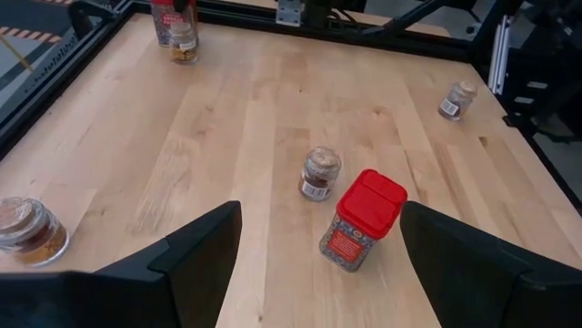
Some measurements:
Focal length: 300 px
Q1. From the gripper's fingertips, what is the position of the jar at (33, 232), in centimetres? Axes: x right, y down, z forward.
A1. (-21.9, 3.4, 12.4)

